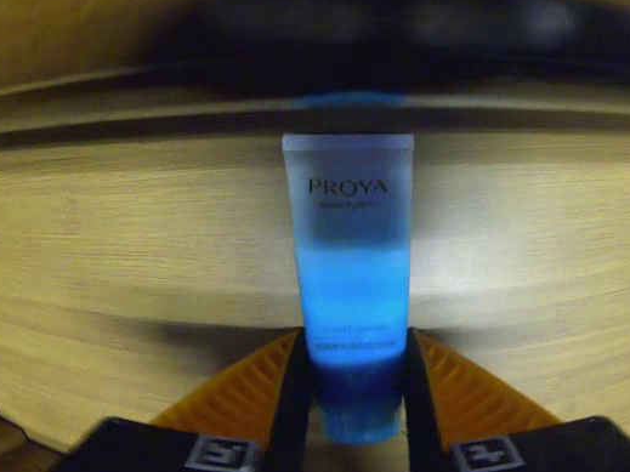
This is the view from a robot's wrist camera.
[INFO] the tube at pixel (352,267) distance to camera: 10.8cm.
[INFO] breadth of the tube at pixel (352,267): 3.2cm.
